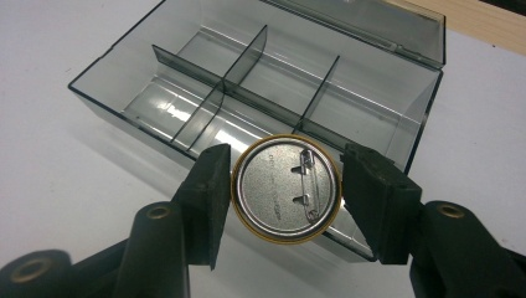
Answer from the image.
What's the minimum gripper opening that fits around the round pin badge located at (285, 189) in mm?
~38 mm
depth from camera for the round pin badge located at (285, 189)
In mm, please.
~95 mm
